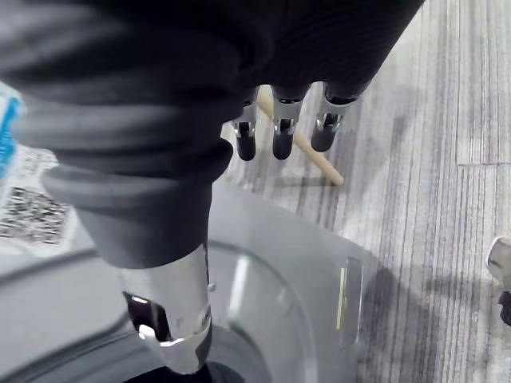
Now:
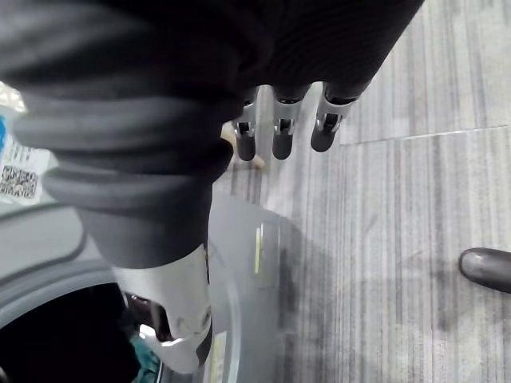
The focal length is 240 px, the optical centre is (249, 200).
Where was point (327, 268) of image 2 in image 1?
[431, 331]
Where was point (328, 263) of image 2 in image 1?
[433, 325]
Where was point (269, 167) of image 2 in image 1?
[349, 185]
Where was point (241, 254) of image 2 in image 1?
[325, 306]
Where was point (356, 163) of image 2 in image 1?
[484, 191]
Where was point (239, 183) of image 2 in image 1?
[308, 202]
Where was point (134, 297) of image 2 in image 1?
on the gripper
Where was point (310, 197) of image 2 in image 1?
[409, 230]
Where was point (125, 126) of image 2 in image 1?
on the gripper
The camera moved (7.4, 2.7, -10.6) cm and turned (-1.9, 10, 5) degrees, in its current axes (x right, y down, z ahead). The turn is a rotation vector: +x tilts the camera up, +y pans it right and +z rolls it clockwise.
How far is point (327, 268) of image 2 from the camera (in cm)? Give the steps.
Match in image 1: (431, 331)
Lens distortion: small
With the camera's turn undone = (431, 331) rotated by (1.9, -10, -5) degrees = (379, 295)
Shift in x = 379 - 327 = 52 px
Pixels from centre = 379 - 249 = 130 px
Depth = (focal length * move right - pixels from centre * move ahead) / shift = (240 * 7.4 - 130 * (-10.6)) / 52 = (1776 - (-1378)) / 52 = 3154 / 52 = 60.7 cm
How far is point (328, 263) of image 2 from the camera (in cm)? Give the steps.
Match in image 1: (433, 325)
Lens distortion: small
With the camera's turn undone = (433, 325) rotated by (1.9, -10, -5) degrees = (380, 290)
Shift in x = 380 - 328 = 52 px
Pixels from centre = 380 - 249 = 131 px
Depth = (focal length * move right - pixels from centre * move ahead) / shift = (240 * 7.4 - 131 * (-10.6)) / 52 = (1776 - (-1388.6)) / 52 = 3164.6 / 52 = 60.9 cm
